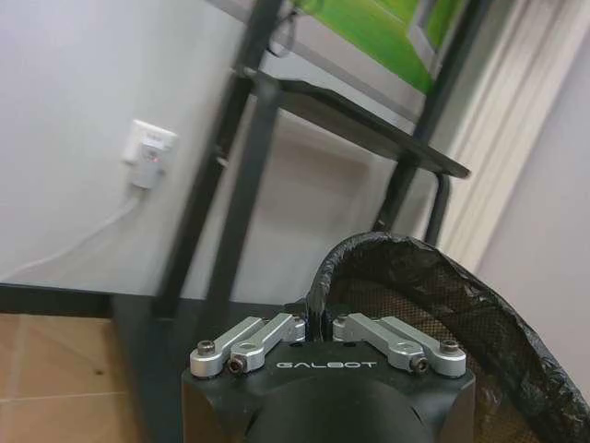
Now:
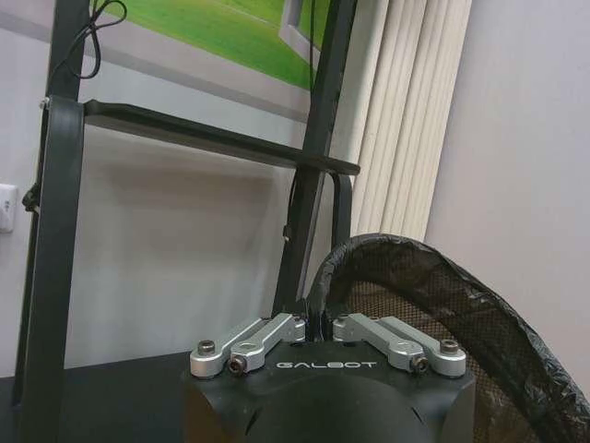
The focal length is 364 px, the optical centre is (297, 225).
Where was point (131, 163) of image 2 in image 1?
hidden
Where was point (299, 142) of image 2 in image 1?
hidden
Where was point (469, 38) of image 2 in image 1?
[575, 64]
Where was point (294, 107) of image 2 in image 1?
[404, 105]
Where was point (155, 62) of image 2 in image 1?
[304, 44]
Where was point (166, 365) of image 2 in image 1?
[258, 312]
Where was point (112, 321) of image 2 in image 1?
hidden
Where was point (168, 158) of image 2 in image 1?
[294, 131]
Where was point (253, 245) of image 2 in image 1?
[340, 222]
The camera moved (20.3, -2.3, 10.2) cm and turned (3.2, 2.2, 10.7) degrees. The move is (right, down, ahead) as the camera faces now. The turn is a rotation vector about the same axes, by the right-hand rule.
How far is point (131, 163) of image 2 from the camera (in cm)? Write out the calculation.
In image 1: hidden, so can't triangulate
Estimated depth ≈ 74.6 cm
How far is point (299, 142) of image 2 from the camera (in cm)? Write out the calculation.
In image 1: hidden, so can't triangulate
Estimated depth ≈ 97.9 cm
